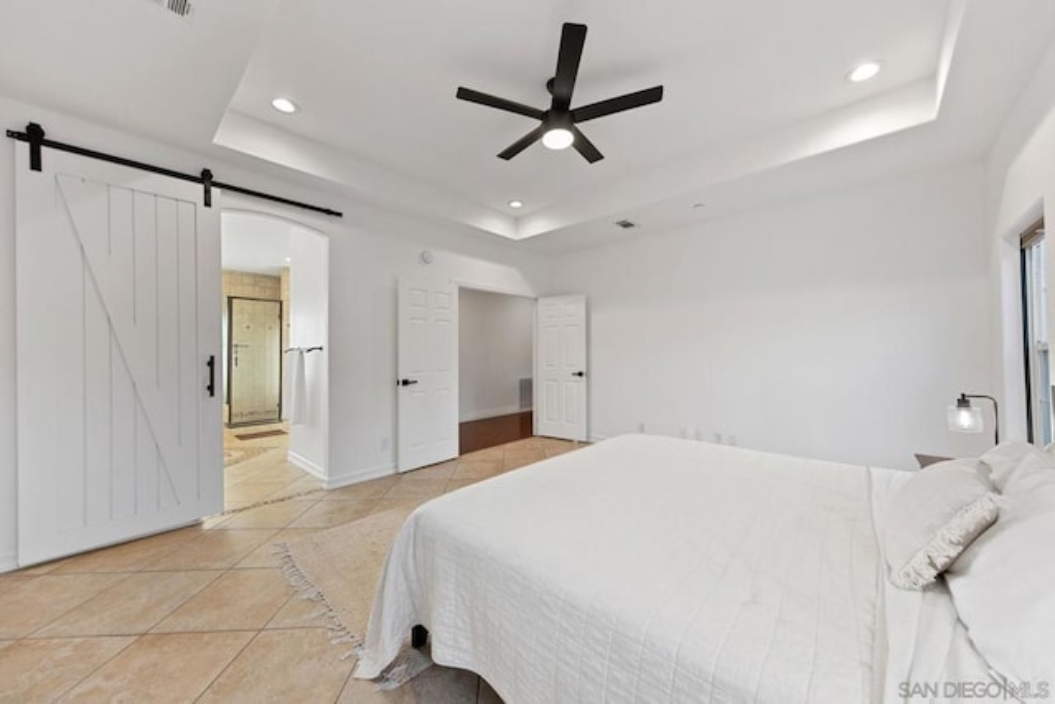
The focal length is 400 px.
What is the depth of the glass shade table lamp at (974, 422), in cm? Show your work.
Endpoints: (994, 397), (994, 444)
Physical span ≈ 24.0 cm
Span in pixels = 444 − 397 = 47 px
Distance from the camera = focal length × physical span ÷ span in pixels = 400 × 24.0 ÷ 47 = 204.3 cm
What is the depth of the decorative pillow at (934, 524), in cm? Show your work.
Endpoints: (886, 565), (987, 464)
Physical span ≈ 36.9 cm
Span in pixels = √((987 − 886)² + (565 − 464)²) = 143 px
Distance from the camera = focal length × physical span ÷ span in pixels = 400 × 36.9 ÷ 143 = 103.2 cm
